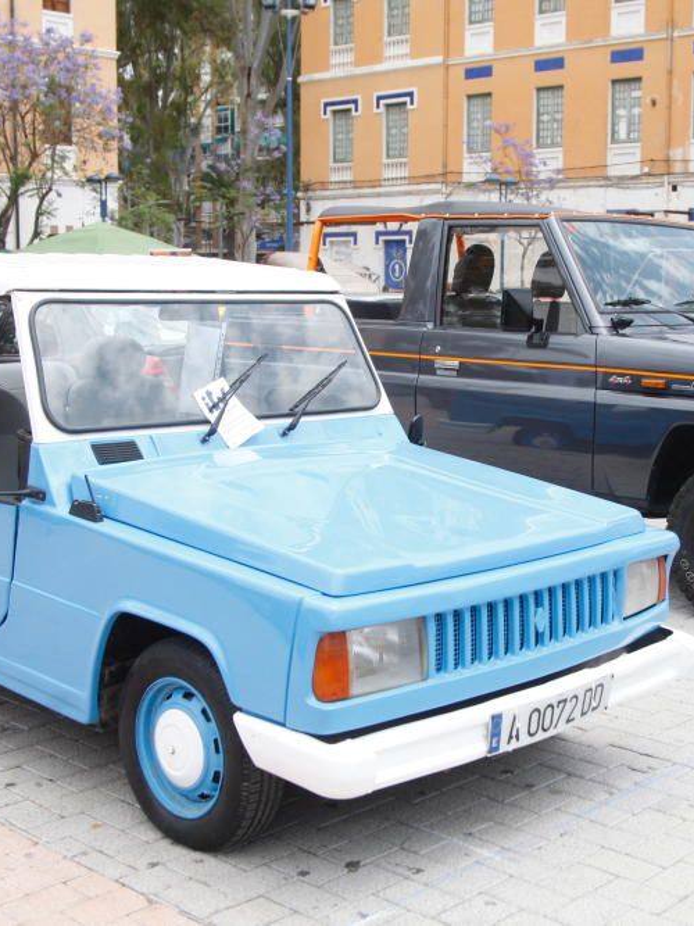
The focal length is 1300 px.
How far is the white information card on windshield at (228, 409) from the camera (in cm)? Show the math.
Edge pixels: (200, 387), (245, 443)
Real size ≈ 26.6 cm
Size in the image = sqrt((245 - 200)^2 + (443 - 387)^2) = 72 px
Distance = focal length * real size / size in the image = 1300 * 26.6 / 72 = 480.3 cm
